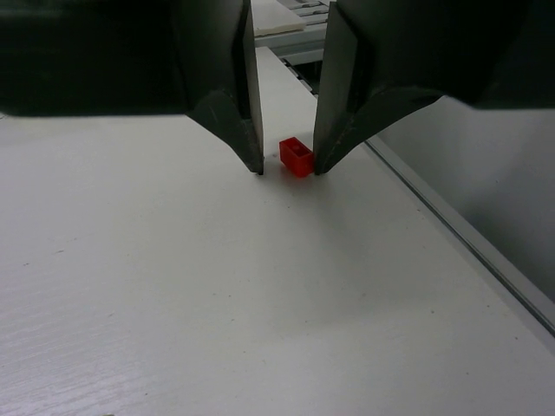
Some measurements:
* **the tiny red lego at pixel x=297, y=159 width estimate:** 13 mm
